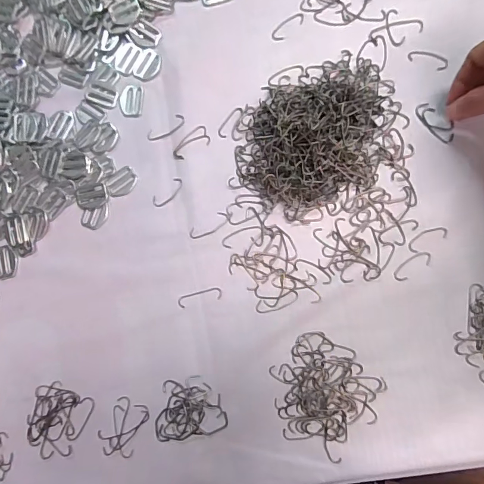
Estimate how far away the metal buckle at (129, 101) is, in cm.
39.3
